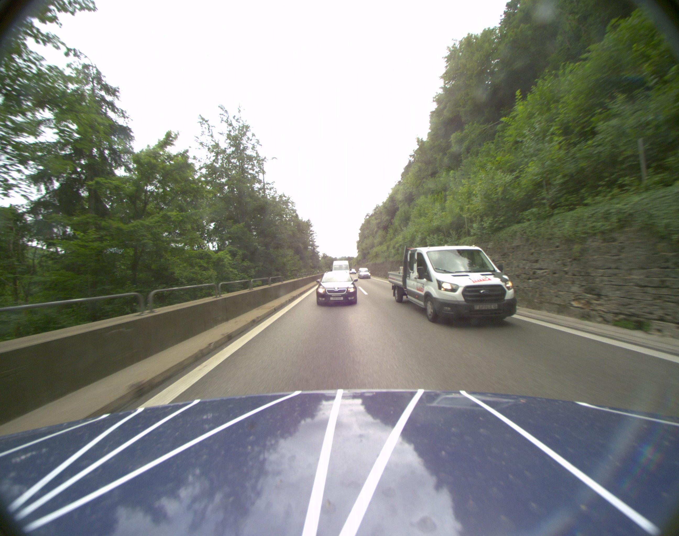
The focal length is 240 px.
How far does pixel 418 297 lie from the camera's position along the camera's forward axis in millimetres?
7572

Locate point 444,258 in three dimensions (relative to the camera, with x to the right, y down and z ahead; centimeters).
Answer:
(373, -45, 863)

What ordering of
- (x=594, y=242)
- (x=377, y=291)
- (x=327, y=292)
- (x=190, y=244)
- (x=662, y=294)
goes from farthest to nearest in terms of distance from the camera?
(x=377, y=291) → (x=190, y=244) → (x=327, y=292) → (x=594, y=242) → (x=662, y=294)

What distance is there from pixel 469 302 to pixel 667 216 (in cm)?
406

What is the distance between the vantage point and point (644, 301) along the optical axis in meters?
4.84

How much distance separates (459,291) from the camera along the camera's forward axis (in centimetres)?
717

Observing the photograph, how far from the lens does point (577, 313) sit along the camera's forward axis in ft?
20.1

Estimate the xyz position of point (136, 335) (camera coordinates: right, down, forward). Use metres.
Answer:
(-3.29, 1.03, 3.83)

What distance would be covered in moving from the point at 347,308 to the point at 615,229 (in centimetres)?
800

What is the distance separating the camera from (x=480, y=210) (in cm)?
1122

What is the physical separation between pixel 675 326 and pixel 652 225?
80.5 inches

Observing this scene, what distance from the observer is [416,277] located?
8.00 meters

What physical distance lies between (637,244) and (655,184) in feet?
4.60

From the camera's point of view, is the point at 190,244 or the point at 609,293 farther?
the point at 190,244

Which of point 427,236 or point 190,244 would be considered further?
point 427,236

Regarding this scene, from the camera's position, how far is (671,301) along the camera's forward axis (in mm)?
4464

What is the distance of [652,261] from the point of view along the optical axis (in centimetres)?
485

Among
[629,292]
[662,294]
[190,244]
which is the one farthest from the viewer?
[190,244]

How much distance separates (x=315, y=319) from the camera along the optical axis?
26.1ft

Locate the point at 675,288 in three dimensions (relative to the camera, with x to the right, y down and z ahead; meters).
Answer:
(6.22, 0.33, 4.43)

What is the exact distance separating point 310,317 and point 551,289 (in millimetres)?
7480

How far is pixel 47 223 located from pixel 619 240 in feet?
71.6

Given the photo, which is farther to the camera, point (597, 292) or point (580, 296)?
point (580, 296)
